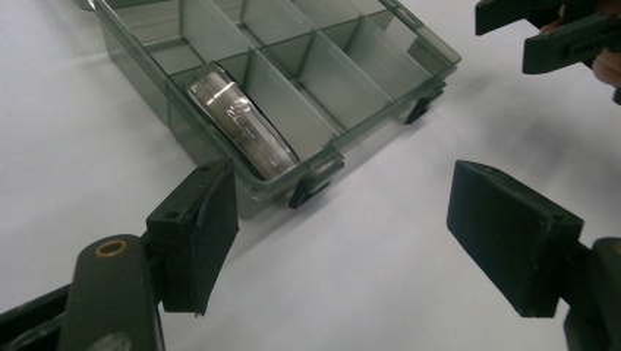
Work out how far the spot at pixel <157, 122> is from the camera's viewpoint. Round it.
0.17m.
does the camera sit more than 0.3m from the spot at pixel <129, 149>
Reply YES or NO.
NO.
Camera distance of the spot at pixel <511, 242>? Round it.
0.07m.
